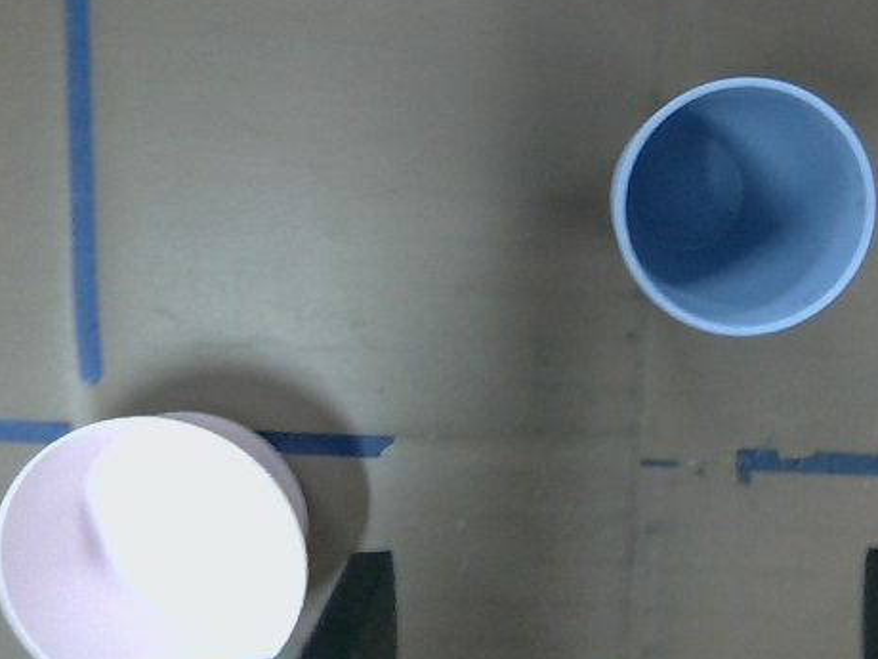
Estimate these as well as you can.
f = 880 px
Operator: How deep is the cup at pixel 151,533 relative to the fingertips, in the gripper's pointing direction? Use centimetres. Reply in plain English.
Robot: The along-axis distance from the fingertips to the cup at pixel 151,533 works out to 21.6 cm.
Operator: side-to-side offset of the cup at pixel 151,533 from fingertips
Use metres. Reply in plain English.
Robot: To be in line with the cup at pixel 151,533, the fingertips should slide 0.193 m left.
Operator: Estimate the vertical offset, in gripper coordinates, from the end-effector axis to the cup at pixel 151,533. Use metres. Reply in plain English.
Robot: The TCP, moving up or down in the gripper's frame to center on the cup at pixel 151,533, needs to go 0.089 m down.
